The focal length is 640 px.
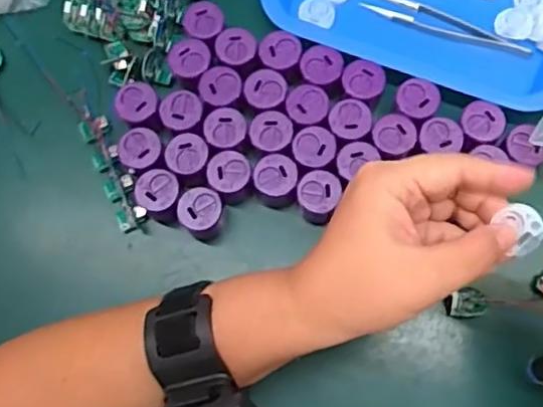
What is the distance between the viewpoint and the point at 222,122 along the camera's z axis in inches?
16.62

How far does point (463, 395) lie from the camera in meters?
0.40

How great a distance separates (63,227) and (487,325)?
28.9 cm

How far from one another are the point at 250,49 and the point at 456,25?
15.0 centimetres

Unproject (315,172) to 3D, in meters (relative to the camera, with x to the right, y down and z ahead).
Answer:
(0.029, -0.020, 0.408)

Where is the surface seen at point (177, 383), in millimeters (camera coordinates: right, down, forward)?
(-46, 89, 326)

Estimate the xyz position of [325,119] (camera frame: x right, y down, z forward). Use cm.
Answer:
(3.6, -5.6, 41.7)

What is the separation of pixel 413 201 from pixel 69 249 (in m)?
0.25

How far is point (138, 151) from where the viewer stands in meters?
0.42

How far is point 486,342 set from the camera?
1.315ft

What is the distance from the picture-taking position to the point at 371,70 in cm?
42.4

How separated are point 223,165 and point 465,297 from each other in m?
0.18

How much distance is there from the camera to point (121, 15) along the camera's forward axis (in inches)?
18.15

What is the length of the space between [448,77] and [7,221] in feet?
1.05

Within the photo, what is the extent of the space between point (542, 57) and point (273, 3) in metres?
0.19

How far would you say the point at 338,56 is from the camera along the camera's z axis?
1.405ft

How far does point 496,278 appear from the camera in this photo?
40.4 cm

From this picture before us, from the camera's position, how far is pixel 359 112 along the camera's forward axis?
16.41 inches
